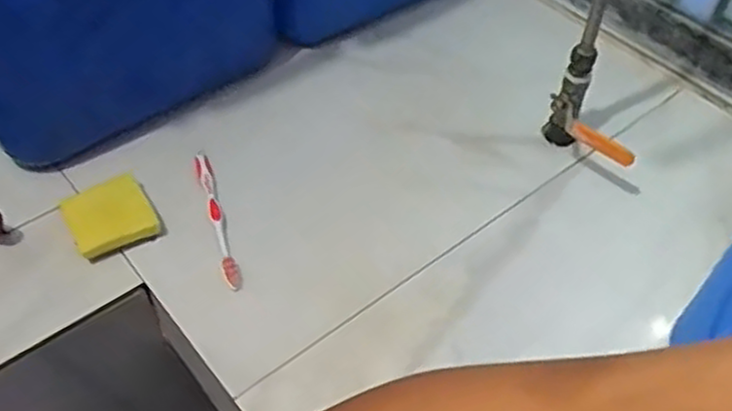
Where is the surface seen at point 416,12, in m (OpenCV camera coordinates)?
(0.061, -0.233, 0.891)

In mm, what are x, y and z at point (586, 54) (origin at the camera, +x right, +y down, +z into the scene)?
(205, -140, 694)

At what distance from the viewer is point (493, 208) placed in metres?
0.711

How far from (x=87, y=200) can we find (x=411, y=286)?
31.2 centimetres

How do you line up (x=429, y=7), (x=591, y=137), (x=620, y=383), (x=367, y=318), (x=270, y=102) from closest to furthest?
(x=620, y=383), (x=367, y=318), (x=591, y=137), (x=270, y=102), (x=429, y=7)

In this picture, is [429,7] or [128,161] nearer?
[128,161]

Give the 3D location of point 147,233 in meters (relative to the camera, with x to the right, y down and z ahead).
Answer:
(-0.202, 0.026, 0.674)

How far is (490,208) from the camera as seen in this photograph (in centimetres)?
71.1

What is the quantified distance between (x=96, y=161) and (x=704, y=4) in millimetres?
660

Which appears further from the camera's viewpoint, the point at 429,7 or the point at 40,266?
the point at 429,7

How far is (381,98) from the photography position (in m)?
0.817

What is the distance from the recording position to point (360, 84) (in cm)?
82.8

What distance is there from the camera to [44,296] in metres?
0.645

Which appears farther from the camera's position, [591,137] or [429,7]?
[429,7]

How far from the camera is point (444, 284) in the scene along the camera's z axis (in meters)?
0.664

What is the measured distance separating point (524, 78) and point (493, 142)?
90 mm

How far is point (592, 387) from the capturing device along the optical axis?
0.876 feet

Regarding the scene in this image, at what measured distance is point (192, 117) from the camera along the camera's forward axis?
2.548 feet

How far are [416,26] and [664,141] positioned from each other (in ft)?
1.005

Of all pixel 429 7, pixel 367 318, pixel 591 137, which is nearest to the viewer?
pixel 367 318

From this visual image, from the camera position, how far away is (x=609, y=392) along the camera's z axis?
26.2 centimetres

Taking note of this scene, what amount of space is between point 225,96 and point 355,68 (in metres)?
0.154

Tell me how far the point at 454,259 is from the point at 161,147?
0.321m
